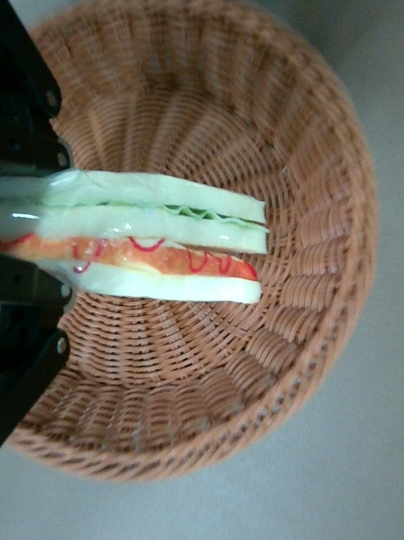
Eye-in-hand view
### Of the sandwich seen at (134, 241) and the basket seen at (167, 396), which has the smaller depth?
The sandwich.

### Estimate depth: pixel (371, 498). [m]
0.199 metres.

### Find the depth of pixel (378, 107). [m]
0.218 metres.

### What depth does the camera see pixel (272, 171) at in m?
0.215 metres.

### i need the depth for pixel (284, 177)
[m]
0.212 metres.

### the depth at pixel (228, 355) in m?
0.209 metres.

